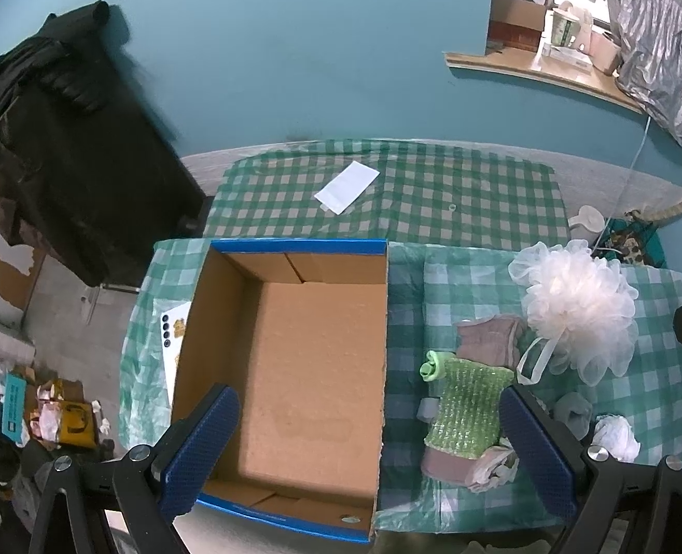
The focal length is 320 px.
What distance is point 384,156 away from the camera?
3.131 feet

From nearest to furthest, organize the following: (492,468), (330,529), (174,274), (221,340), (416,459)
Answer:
1. (330,529)
2. (492,468)
3. (416,459)
4. (221,340)
5. (174,274)

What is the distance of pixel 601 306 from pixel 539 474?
290 mm

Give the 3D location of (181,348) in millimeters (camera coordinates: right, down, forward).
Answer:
(-179, 77, 317)

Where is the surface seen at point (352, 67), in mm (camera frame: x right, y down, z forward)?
(19, -562, 719)

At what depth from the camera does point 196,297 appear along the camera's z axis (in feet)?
1.139

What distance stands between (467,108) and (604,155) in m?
0.523

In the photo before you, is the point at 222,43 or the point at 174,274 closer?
the point at 174,274

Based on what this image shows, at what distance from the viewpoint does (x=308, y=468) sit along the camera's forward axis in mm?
335

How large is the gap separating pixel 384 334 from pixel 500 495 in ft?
0.854

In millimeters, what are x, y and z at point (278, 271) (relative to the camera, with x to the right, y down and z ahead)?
(-84, -8, 423)

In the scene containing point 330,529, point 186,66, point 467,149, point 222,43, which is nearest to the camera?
point 330,529

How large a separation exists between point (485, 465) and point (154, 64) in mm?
1212

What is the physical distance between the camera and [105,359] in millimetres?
1260

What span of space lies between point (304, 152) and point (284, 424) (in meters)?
0.876

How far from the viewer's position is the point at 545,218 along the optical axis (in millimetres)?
783

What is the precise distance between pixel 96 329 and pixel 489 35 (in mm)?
2095

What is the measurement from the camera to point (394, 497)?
307mm

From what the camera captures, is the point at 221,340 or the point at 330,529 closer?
the point at 330,529

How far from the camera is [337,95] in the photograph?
814mm

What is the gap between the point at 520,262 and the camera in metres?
0.369

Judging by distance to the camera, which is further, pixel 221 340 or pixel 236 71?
pixel 236 71

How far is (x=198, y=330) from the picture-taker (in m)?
0.350
